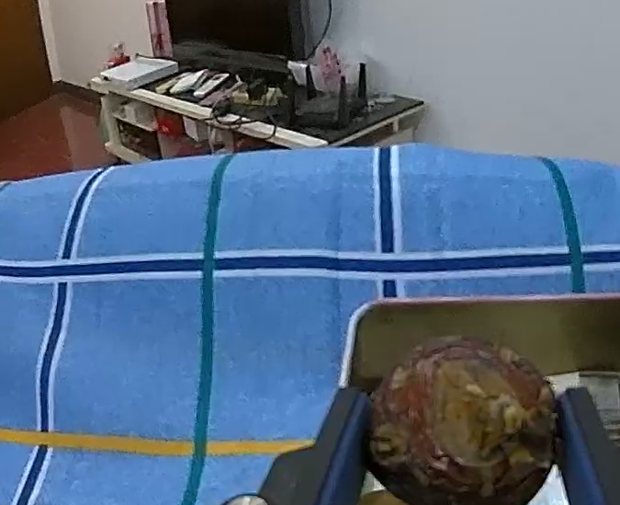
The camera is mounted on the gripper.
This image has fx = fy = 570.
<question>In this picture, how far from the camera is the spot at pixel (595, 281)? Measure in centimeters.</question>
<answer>20.5</answer>
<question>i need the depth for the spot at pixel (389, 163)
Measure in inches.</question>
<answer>9.8</answer>
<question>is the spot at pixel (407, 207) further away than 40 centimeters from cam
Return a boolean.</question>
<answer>False</answer>
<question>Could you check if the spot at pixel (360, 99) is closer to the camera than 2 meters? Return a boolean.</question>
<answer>True</answer>
